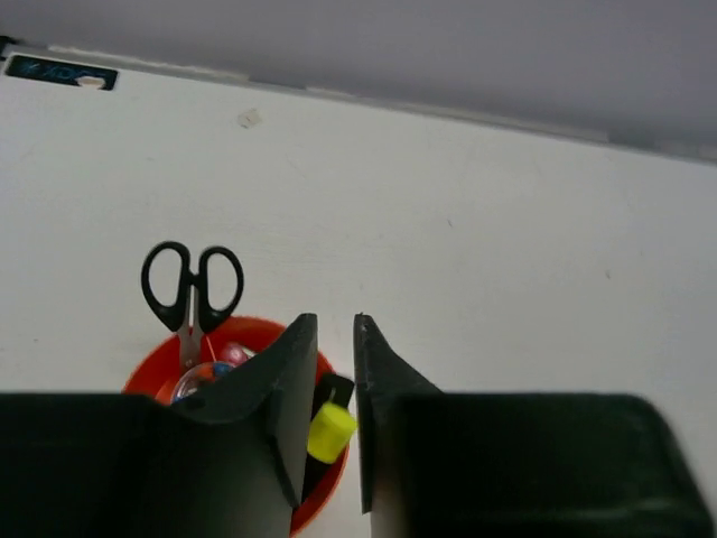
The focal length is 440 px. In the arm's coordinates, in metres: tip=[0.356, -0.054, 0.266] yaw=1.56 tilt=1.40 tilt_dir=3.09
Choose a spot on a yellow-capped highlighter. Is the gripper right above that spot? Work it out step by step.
Yellow-capped highlighter: pixel (332, 428)
Spot straight below the gripper: (277, 440)
Offset right in the image ≈ 0.026 m
Offset up in the image ≈ -0.008 m, ignoring height (the point only appears above the landing spot because of the viewpoint)
Image right, in the arm's axes = (cos(yaw), sin(yaw)) = (cos(1.56), sin(1.56)) = (0.011, 1.000)
Image up, in the arm's axes = (-sin(yaw), cos(yaw)) = (-1.000, 0.011)
Move = offset right × image right + offset up × image up = 0.026 × (0.011, 1.000) + (-0.008) × (-1.000, 0.011) = (0.008, 0.026) m
New position = tip + move = (0.356, -0.054) + (0.008, 0.026) = (0.364, -0.028) m
Length of the move = √(0.008² + 0.026²) = 0.027 m
Lined up (within 0.02 m)? 0.027 ≥ 0.02, so no
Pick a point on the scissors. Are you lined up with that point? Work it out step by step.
Scissors: pixel (173, 314)
Spot straight below the gripper: (277, 440)
Offset right in the image ≈ -0.081 m
Offset up in the image ≈ 0.057 m
Image right, in the arm's axes = (cos(yaw), sin(yaw)) = (cos(1.56), sin(1.56)) = (0.011, 1.000)
Image up, in the arm's axes = (-sin(yaw), cos(yaw)) = (-1.000, 0.011)
Move = offset right × image right + offset up × image up = -0.081 × (0.011, 1.000) + 0.057 × (-1.000, 0.011) = (-0.058, -0.080) m
New position = tip + move = (0.356, -0.054) + (-0.058, -0.080) = (0.298, -0.134) m
Length of the move = √((-0.058)² + (-0.080)²) = 0.099 m
Lined up (within 0.02 m)? 0.099 ≥ 0.02, so no
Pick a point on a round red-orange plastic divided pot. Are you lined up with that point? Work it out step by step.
Round red-orange plastic divided pot: pixel (155, 378)
Spot straight below the gripper: (277, 440)
Offset right in the image ≈ -0.090 m
Offset up in the image ≈ 0.024 m
Image right, in the arm's axes = (cos(yaw), sin(yaw)) = (cos(1.56), sin(1.56)) = (0.011, 1.000)
Image up, in the arm's axes = (-sin(yaw), cos(yaw)) = (-1.000, 0.011)
Move = offset right × image right + offset up × image up = -0.090 × (0.011, 1.000) + 0.024 × (-1.000, 0.011) = (-0.025, -0.090) m
New position = tip + move = (0.356, -0.054) + (-0.025, -0.090) = (0.331, -0.144) m
Length of the move = √((-0.025)² + (-0.090)²) = 0.093 m
Lined up (within 0.02 m)? 0.093 ≥ 0.02, so no
